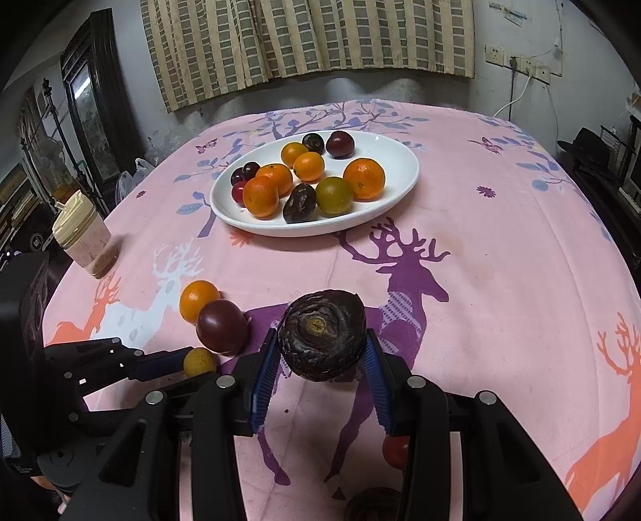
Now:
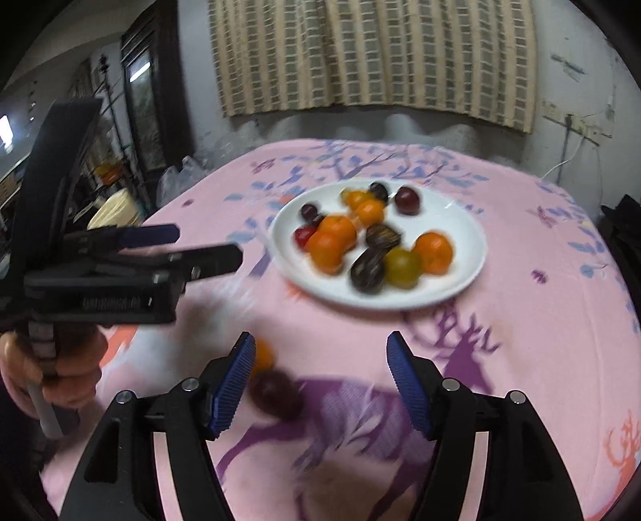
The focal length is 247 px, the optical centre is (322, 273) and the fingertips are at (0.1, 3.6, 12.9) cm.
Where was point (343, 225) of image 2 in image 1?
[276, 172]
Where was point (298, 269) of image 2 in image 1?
[239, 217]
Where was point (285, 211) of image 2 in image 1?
[225, 173]
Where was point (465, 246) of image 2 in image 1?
[398, 170]
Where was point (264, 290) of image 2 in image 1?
[211, 244]
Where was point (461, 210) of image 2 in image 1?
[390, 140]
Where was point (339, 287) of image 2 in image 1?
[277, 224]
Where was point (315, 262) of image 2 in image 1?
[252, 206]
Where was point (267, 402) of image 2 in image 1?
[214, 339]
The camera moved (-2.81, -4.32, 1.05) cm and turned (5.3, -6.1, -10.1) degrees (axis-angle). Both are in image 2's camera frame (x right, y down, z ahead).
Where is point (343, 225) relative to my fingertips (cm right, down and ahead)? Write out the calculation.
Same point in image 1: (276, 172)
Lens distortion: too large to triangulate
Depth ≈ 25.8 cm
Right of the camera = (x - centre x) · depth / focal length = (343 - 322) · 25.8 / 247 = 2.2 cm
Down from the camera = (y - centre y) · depth / focal length = (225 - 273) · 25.8 / 247 = -5.0 cm
Offset = (right, down, depth) - fingertips = (2.2, -5.0, 25.8) - (0.1, 3.6, 12.9) = (2.1, -8.6, 12.9) cm
Between the fingers? no
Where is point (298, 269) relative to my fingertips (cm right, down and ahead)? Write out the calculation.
Same point in image 1: (239, 217)
Lens distortion: too large to triangulate
Depth ≈ 25.6 cm
Right of the camera = (x - centre x) · depth / focal length = (298 - 322) · 25.6 / 247 = -2.5 cm
Down from the camera = (y - centre y) · depth / focal length = (269 - 273) · 25.6 / 247 = -0.4 cm
Offset = (right, down, depth) - fingertips = (-2.5, -0.4, 25.6) - (0.1, 3.6, 12.9) = (-2.6, -4.0, 12.7) cm
Between the fingers? no
